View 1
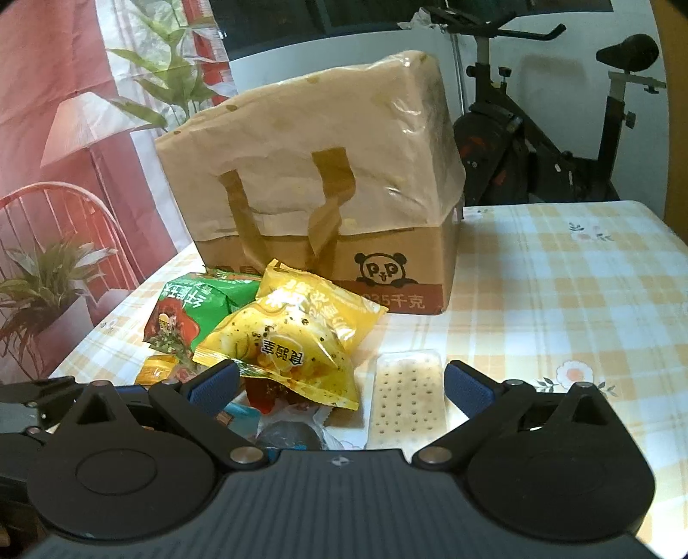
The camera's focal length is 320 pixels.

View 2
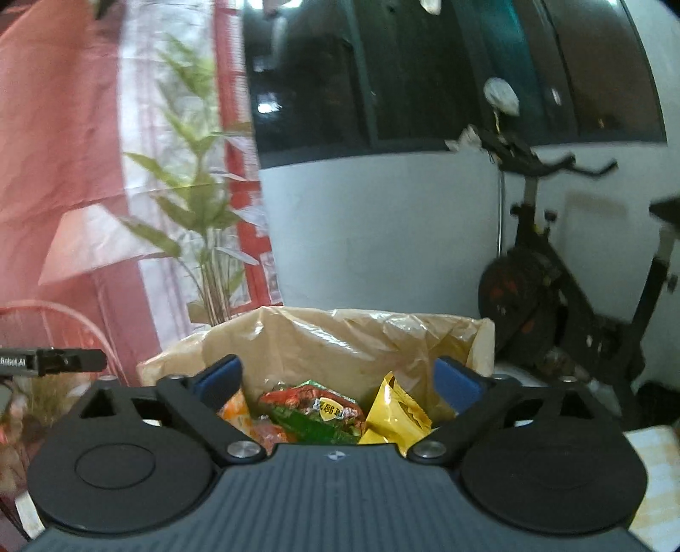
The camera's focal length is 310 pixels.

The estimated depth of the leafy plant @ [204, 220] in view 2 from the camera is 27.0 in.
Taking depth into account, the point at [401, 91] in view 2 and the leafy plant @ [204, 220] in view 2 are 46.7 in apart.
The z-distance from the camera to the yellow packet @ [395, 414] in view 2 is 9.2 in.
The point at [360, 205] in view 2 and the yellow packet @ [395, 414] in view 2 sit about 42.1 in from each other.
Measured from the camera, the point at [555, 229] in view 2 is 45.3 in away.
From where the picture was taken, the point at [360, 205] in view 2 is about 48.2 in away.
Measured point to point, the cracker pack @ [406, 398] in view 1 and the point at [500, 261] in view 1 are 8.1 in apart.
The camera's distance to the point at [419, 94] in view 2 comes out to 53.1 in.
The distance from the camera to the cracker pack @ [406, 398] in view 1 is 7.7 in.
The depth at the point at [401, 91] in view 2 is 52.2 in.
